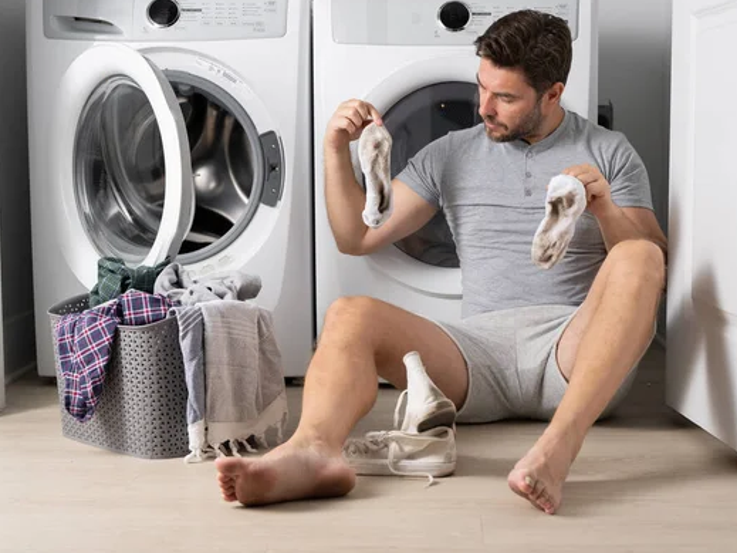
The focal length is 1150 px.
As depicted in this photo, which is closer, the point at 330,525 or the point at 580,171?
the point at 330,525

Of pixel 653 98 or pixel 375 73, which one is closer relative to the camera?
pixel 375 73

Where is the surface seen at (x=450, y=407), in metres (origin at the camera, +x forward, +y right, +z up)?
(1.74, 0.12, -0.20)

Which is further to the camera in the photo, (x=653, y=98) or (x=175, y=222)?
(x=653, y=98)

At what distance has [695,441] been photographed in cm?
192

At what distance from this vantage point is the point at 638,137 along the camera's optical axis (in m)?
2.92

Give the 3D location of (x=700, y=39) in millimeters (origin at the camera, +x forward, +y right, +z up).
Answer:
(1807, 520, 371)

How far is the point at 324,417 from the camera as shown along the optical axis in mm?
1646

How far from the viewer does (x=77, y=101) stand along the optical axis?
2274 mm

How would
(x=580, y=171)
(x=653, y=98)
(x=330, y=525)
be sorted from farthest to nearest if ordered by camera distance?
(x=653, y=98)
(x=580, y=171)
(x=330, y=525)

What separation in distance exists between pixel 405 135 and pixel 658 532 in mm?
1098

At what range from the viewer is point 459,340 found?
1.93 metres

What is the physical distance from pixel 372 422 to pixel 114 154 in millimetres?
788

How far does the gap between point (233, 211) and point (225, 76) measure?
28 centimetres

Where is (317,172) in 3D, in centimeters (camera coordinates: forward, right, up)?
(235, -10, 21)

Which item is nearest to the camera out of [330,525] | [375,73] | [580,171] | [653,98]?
[330,525]

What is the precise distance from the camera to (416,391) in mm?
1735

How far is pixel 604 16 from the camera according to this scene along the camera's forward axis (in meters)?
2.92

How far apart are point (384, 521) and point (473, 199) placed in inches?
29.9

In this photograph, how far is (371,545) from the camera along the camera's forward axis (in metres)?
1.41

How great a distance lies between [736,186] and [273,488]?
0.79 metres

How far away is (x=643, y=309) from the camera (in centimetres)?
172

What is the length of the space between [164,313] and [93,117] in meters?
0.67
